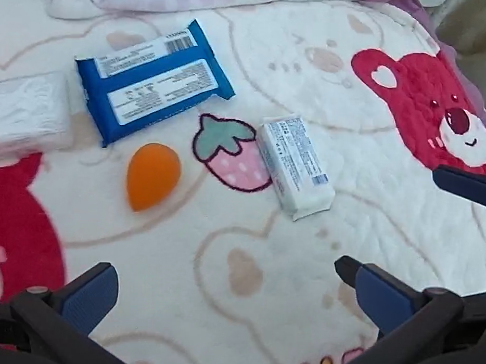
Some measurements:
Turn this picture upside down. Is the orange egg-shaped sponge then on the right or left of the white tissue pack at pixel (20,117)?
left
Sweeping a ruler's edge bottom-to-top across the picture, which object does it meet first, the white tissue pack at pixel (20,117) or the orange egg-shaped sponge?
the orange egg-shaped sponge
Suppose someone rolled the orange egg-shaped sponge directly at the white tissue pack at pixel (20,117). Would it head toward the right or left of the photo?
left
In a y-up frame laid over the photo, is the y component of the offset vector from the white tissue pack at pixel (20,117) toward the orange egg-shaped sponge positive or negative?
negative
